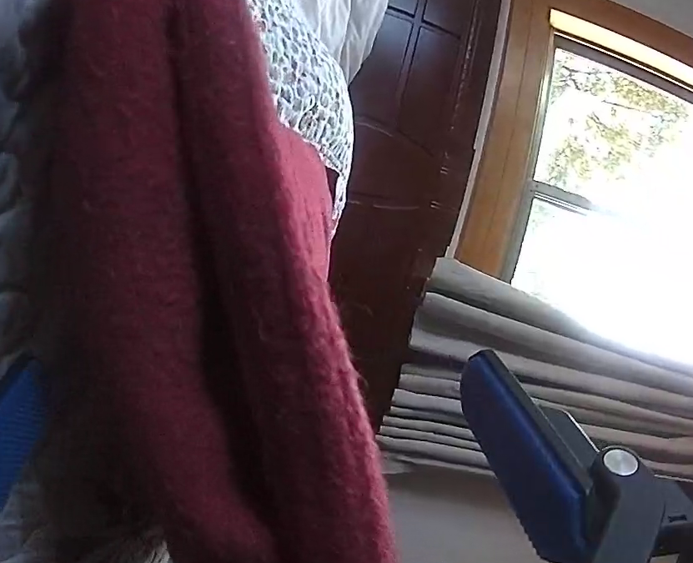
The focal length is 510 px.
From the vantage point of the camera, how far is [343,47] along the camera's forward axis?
1.049 meters

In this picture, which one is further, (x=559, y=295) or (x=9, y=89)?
(x=559, y=295)

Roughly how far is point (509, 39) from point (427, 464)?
1256 millimetres

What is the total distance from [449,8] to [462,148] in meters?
0.418

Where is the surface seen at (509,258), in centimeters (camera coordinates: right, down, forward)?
(48.4, -5.5, 146.9)

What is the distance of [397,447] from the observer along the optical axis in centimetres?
130.5

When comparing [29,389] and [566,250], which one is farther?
[566,250]

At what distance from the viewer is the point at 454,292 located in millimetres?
1278

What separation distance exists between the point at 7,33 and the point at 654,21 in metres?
1.930

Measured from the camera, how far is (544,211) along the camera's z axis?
5.049ft

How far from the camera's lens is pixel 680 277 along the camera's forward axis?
1.531 metres

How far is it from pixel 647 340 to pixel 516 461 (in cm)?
175.8

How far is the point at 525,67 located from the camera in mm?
1410

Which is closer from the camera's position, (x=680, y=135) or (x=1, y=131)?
(x=1, y=131)

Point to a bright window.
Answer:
(640, 208)

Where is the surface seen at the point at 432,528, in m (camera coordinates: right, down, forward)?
(0.290, 0.766, 1.450)

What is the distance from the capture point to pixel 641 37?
1386 mm

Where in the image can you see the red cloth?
(187, 223)

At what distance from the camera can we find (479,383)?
11.4cm

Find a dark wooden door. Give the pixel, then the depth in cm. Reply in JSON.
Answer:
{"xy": [431, 107], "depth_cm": 133.0}
